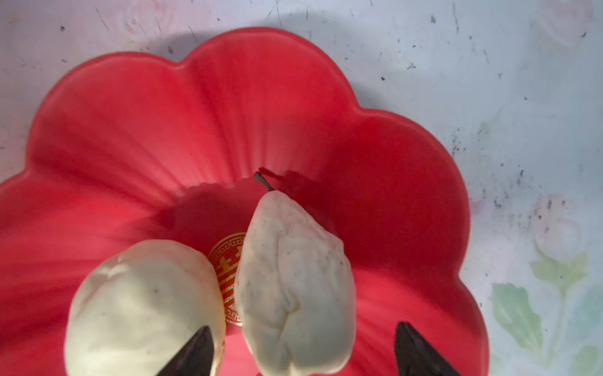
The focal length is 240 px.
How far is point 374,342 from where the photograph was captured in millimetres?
148

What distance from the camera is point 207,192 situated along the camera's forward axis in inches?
6.42

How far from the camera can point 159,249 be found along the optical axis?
0.386 feet

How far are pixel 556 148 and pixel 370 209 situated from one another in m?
0.14

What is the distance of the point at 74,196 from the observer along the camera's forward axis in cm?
13.1

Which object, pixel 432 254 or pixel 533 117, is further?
pixel 533 117

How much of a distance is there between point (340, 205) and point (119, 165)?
0.14m

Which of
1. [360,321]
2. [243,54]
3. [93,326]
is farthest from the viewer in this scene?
[360,321]

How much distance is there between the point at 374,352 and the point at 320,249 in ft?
0.29

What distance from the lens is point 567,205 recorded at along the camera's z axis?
0.17 metres

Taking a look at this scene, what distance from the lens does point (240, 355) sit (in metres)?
0.16

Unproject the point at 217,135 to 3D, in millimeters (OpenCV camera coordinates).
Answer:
(-51, -29, 146)

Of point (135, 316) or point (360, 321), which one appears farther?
point (360, 321)

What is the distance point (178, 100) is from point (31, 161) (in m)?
0.07

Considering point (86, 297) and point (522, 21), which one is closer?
point (86, 297)

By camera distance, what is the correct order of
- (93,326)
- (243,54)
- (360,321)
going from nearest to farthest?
(93,326)
(243,54)
(360,321)

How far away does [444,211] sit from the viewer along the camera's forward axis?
0.388 ft

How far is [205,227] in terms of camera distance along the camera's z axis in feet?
0.53

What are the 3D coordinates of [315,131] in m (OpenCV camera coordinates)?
(0.008, -0.030, 0.137)

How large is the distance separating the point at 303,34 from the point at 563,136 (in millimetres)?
190

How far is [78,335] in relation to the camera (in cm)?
9.2

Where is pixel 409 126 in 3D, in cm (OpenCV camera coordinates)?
(5.1, -2.7, 11.4)

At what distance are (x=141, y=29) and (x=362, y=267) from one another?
21.1 centimetres
